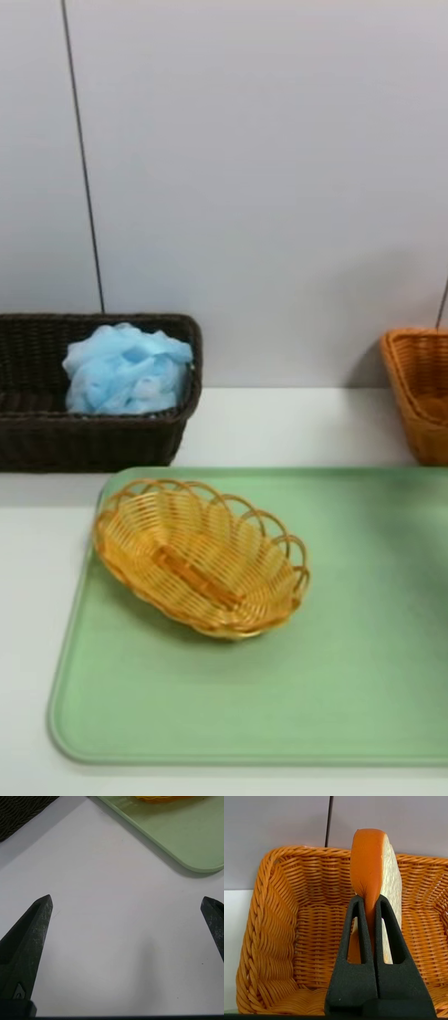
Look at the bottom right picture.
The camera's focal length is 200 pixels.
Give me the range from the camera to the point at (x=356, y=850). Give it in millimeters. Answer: 123mm
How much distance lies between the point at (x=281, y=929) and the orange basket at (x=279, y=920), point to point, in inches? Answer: 0.4in
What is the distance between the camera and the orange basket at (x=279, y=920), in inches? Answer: 9.3in
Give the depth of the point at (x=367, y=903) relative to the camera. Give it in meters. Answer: 0.109m
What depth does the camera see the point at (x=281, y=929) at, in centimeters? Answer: 23.6cm
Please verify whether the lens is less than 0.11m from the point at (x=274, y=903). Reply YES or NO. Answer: NO
